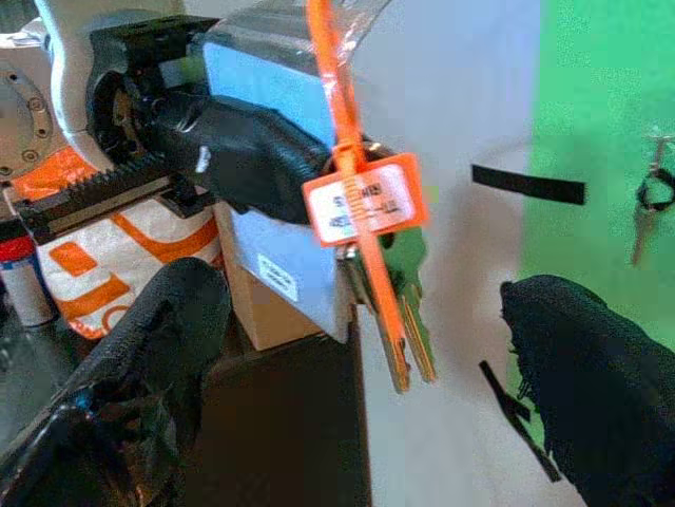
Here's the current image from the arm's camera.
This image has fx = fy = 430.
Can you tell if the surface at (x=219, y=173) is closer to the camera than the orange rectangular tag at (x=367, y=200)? No.
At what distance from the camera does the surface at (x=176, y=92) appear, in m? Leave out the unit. 0.130
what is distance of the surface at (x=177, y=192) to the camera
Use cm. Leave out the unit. 14.9
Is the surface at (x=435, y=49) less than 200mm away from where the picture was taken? No.
